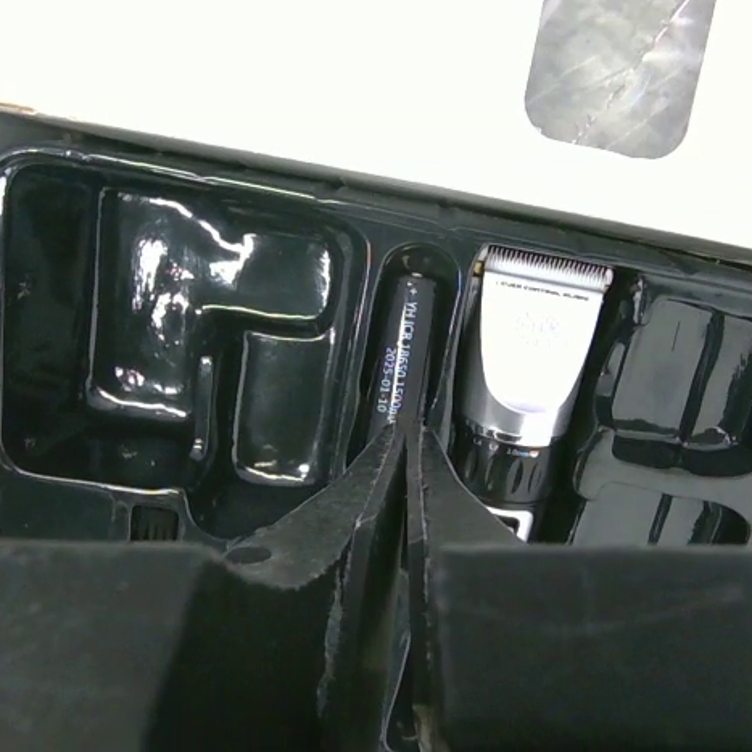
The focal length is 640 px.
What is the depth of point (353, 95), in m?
0.16
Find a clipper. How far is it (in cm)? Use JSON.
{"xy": [533, 326], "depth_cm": 19.7}
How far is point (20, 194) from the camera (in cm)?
17.4
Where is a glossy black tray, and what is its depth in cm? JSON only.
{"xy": [182, 308], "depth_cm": 22.1}
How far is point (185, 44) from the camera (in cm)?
15.5
